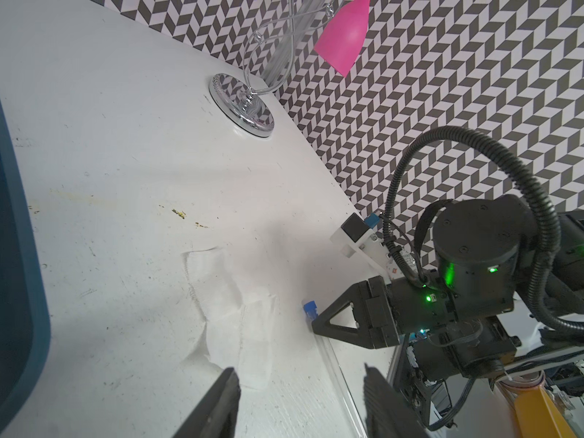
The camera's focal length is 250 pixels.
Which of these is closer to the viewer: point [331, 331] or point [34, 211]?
Point [34, 211]
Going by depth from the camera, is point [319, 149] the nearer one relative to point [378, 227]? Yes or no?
No
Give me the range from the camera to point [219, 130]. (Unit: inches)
Approx. 17.3 inches
